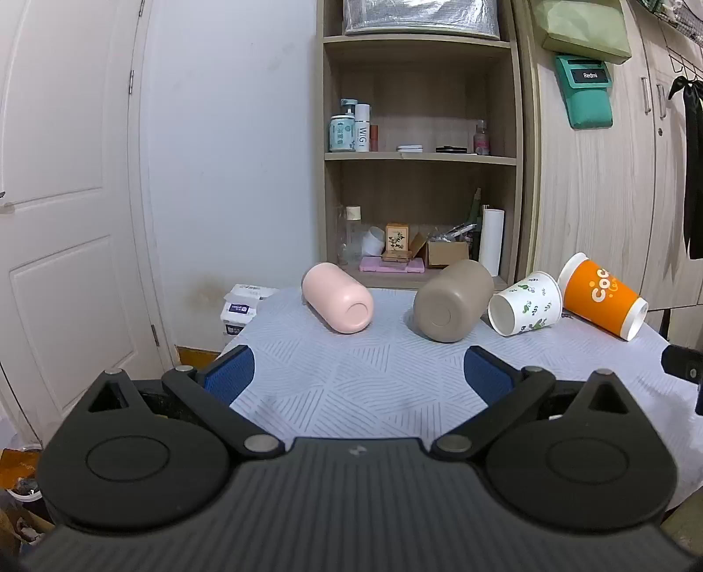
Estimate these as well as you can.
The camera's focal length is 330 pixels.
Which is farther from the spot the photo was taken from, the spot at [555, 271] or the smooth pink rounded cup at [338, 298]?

the spot at [555, 271]

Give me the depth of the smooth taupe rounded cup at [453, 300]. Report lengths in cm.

32.7 cm

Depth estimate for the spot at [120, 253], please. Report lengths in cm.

103.5 cm

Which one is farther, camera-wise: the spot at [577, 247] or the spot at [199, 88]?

the spot at [199, 88]

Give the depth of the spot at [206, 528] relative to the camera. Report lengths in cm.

3.5 cm

